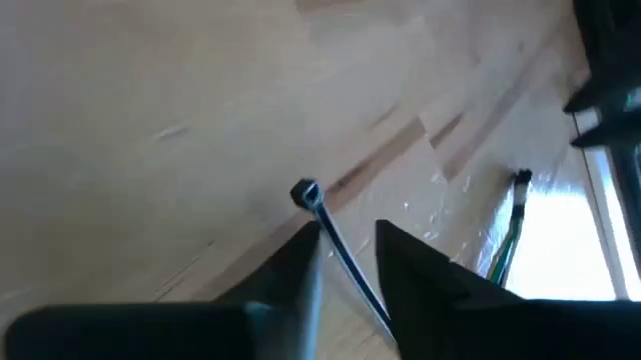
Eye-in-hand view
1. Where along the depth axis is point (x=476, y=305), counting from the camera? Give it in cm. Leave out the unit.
5.6
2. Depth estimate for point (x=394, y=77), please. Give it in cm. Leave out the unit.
15.3
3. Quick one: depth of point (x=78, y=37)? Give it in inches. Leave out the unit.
3.1
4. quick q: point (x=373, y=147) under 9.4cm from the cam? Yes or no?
No
